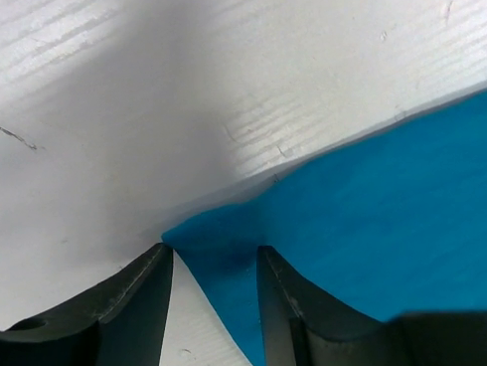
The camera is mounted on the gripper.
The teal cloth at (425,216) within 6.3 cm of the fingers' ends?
No.

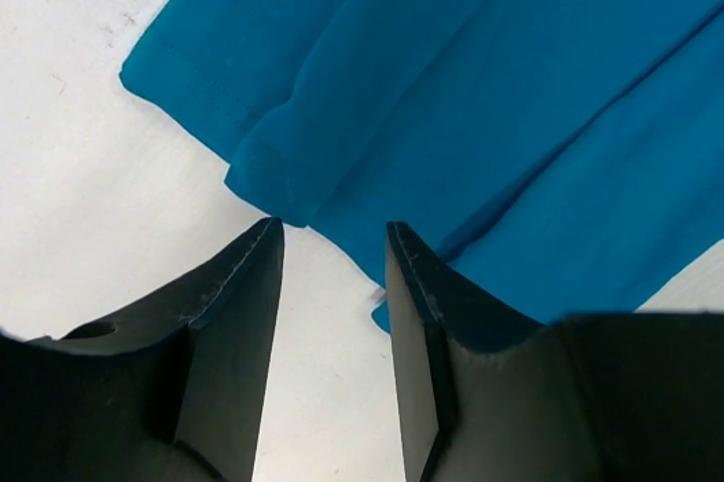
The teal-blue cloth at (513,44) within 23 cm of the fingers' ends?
Yes.

